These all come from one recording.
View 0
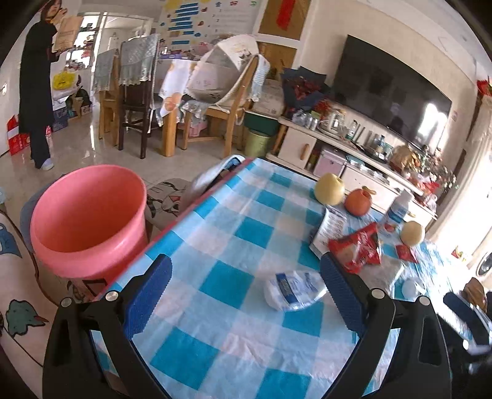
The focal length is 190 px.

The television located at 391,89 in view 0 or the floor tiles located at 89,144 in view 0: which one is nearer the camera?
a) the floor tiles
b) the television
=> b)
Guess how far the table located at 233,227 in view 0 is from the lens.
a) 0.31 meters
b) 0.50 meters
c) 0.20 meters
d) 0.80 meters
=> a)
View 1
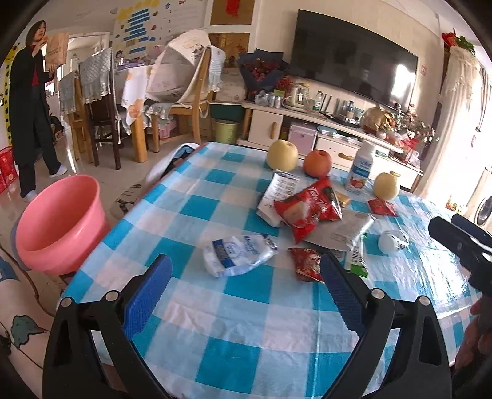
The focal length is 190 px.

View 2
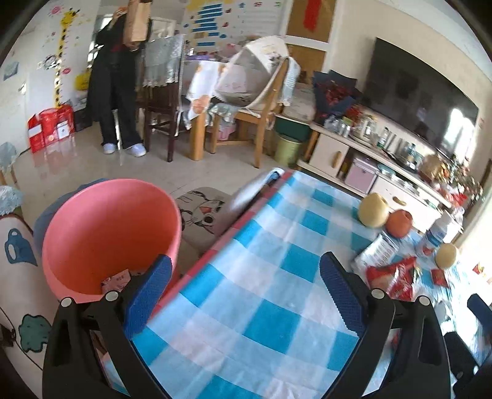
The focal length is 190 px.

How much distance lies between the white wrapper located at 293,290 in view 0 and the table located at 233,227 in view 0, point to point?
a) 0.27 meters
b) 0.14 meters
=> b)
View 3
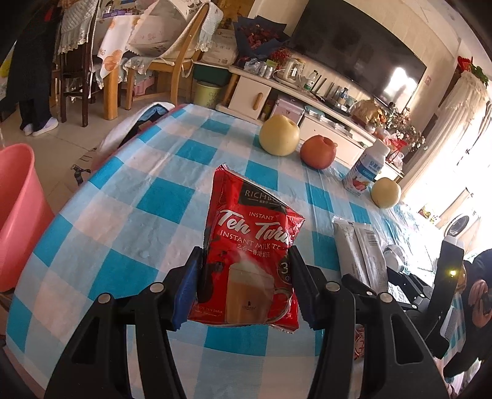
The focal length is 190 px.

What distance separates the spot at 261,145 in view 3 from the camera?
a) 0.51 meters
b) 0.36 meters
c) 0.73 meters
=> b)
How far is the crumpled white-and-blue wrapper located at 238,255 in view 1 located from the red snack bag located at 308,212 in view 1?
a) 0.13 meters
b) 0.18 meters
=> a)
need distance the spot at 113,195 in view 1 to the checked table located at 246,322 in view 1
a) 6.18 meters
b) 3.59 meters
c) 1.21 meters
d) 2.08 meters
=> c)
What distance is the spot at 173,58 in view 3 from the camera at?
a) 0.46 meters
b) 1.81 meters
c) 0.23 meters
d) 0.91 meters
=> d)
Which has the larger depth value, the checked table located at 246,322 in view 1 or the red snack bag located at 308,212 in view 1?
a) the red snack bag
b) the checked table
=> a)
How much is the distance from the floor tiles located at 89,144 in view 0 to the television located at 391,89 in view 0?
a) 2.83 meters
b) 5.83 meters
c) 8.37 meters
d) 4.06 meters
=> a)
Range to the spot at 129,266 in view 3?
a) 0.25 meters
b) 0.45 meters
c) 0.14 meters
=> c)
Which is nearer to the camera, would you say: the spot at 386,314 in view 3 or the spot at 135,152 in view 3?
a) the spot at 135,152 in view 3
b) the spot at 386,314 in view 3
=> b)
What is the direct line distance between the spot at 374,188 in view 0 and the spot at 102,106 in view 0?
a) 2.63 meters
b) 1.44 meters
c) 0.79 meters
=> a)
